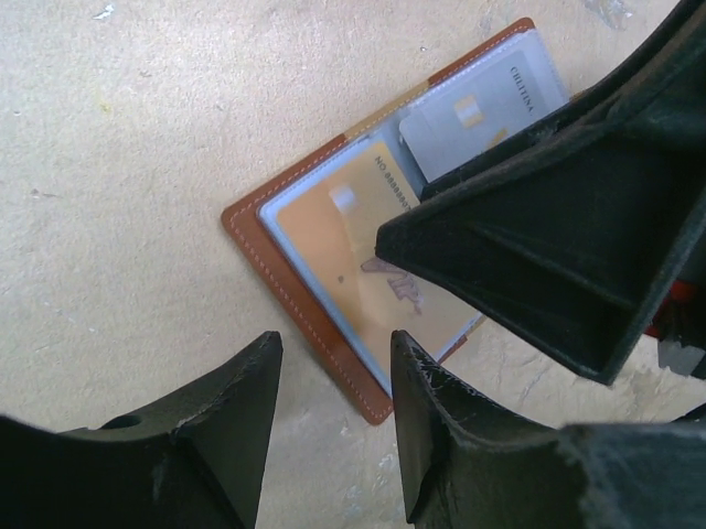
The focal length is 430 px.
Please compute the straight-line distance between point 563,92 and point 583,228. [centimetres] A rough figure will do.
13 centimetres
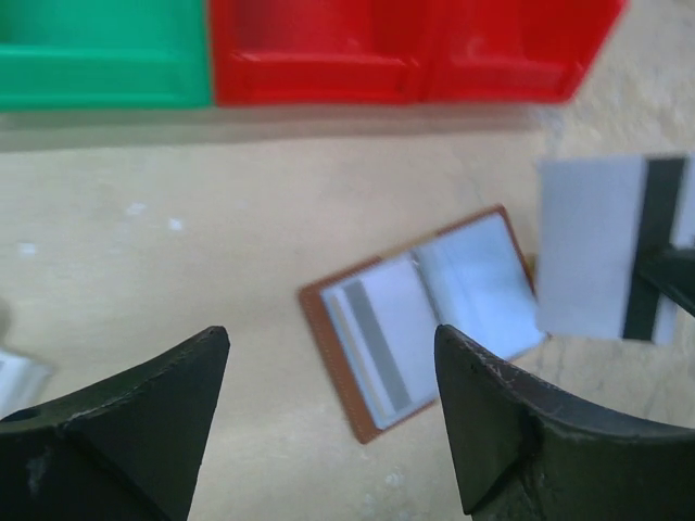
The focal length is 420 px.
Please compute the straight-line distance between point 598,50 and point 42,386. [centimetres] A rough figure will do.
38 centimetres
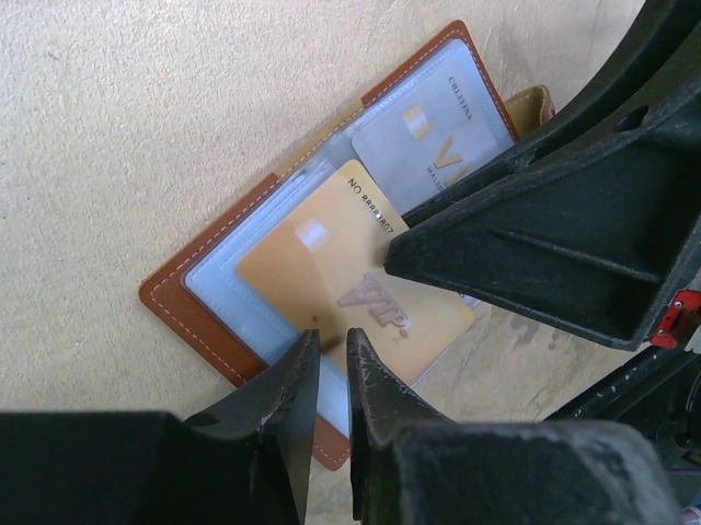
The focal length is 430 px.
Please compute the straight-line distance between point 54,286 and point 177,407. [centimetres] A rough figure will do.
5 centimetres
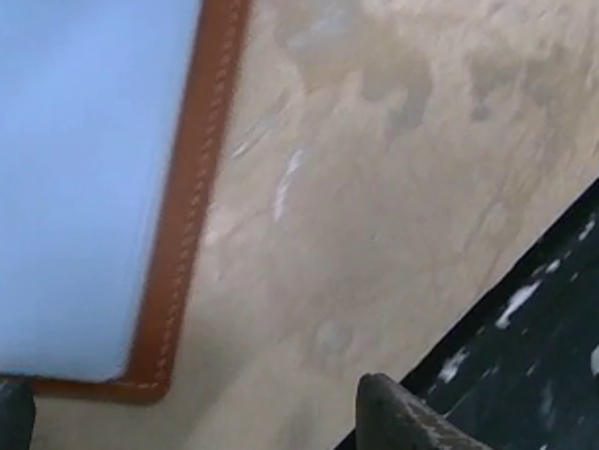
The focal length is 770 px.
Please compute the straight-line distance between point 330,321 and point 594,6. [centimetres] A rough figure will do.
12 centimetres
